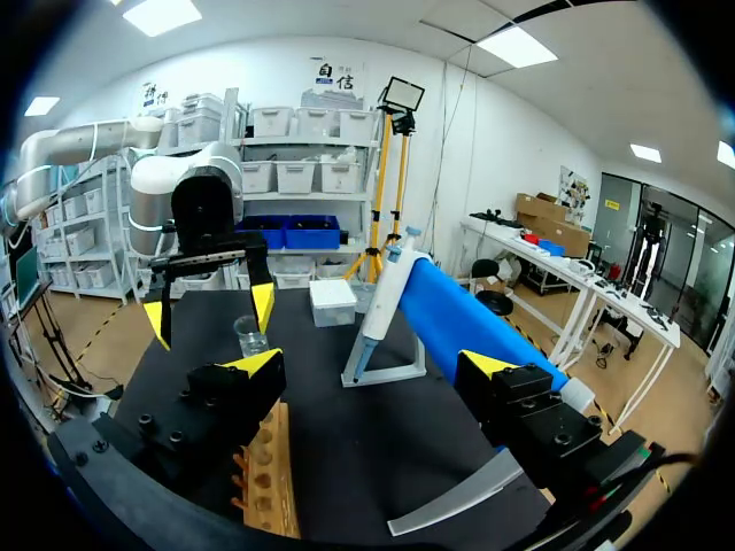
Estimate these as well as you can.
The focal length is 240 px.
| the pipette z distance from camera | 29.0cm |
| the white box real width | 10.9cm |
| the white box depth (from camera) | 56.2cm |
